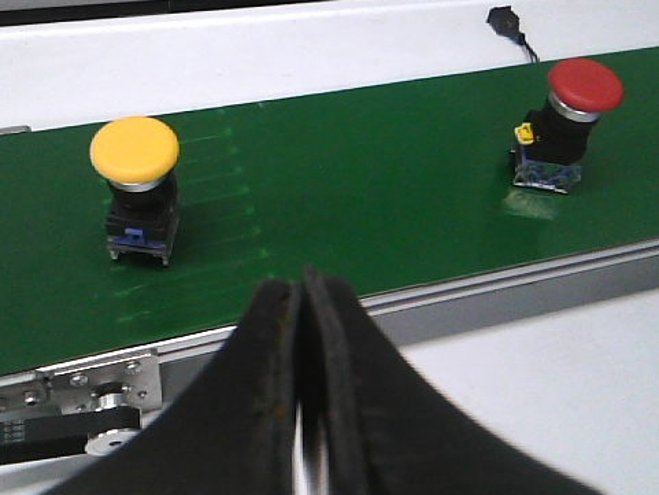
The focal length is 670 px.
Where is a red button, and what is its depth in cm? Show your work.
Location: (587, 85)
Opposite edges: (550, 85), (621, 85)
Size in pixels = 621 − 550 = 71 px
Physical size ≈ 3.5 cm
Distance from the camera = focal length × physical size ÷ size in pixels = 670 × 3.5 ÷ 71 = 33.0 cm
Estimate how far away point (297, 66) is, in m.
0.550
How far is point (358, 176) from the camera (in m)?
0.391
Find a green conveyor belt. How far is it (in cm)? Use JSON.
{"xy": [376, 185], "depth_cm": 38.7}
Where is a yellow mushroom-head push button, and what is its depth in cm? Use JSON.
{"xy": [136, 150], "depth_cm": 29.3}
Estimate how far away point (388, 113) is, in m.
0.425
